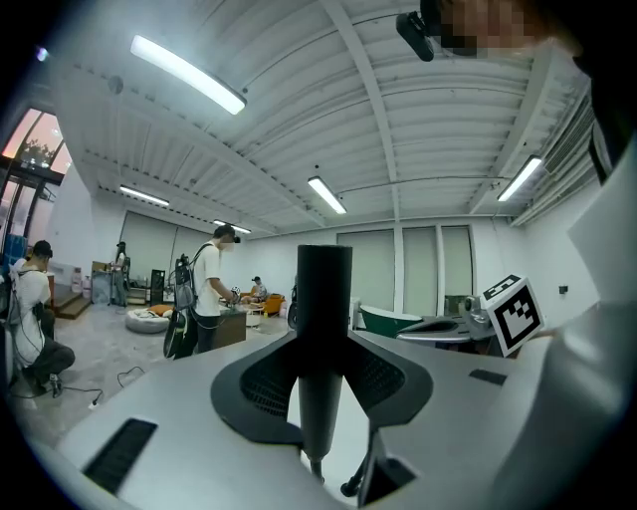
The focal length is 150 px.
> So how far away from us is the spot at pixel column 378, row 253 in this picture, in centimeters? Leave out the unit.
368.5
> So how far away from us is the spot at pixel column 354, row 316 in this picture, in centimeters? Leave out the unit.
340.5
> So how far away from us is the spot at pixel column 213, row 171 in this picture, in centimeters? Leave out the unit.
218.8
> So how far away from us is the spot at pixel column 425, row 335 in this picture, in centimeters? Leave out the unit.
17.4
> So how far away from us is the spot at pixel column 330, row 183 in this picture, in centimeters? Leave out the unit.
262.9
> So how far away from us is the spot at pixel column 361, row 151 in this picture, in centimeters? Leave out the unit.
181.1
